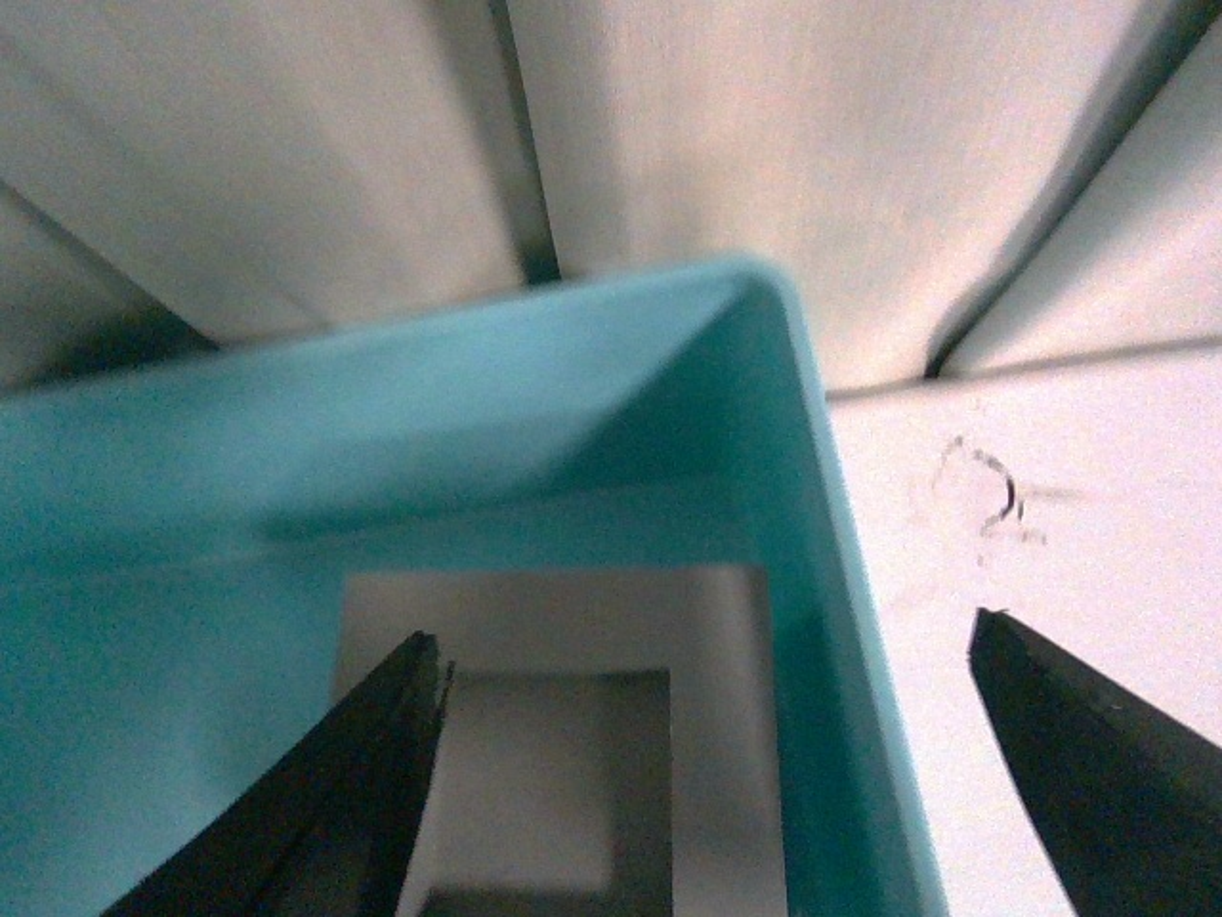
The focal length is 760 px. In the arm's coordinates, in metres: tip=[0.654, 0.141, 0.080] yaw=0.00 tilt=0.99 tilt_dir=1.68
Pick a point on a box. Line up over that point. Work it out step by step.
Box: pixel (554, 621)
Spot straight below the gripper: (698, 706)
Error right in the picture ≈ -0.029 m
Error up in the picture ≈ 0.018 m
Picture right, in the arm's axes = (cos(yaw), sin(yaw)) = (cos(0.00), sin(0.00)) = (1.000, 0.000)
Picture up, in the arm's axes = (-sin(yaw), cos(yaw)) = (0.000, 1.000)
Move = error right * picture right + error up * picture up = -0.029 * (1.000, 0.000) + 0.018 * (0.000, 1.000) = (-0.029, 0.018) m
Target = tip + move = (0.654, 0.141) + (-0.029, 0.018) = (0.625, 0.159) m
Length of the move = sqrt((-0.029)^2 + 0.018^2) = 0.034 m
Lined up before moving (within 0.02 m)? 0.034 >= 0.02, so no
